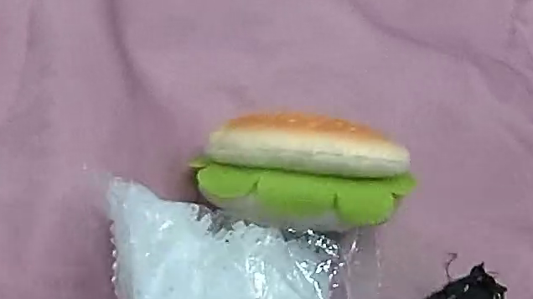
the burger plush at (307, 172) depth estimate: 167 mm
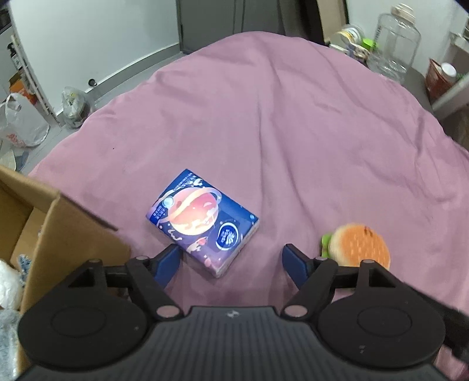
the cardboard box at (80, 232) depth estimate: 93 mm
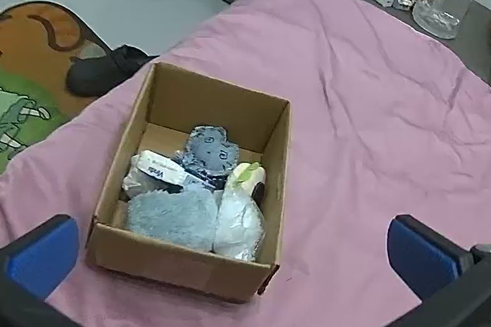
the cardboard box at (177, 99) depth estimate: 519 mm
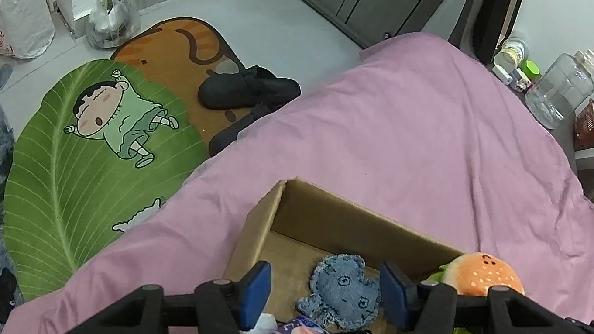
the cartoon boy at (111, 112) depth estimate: 716 mm
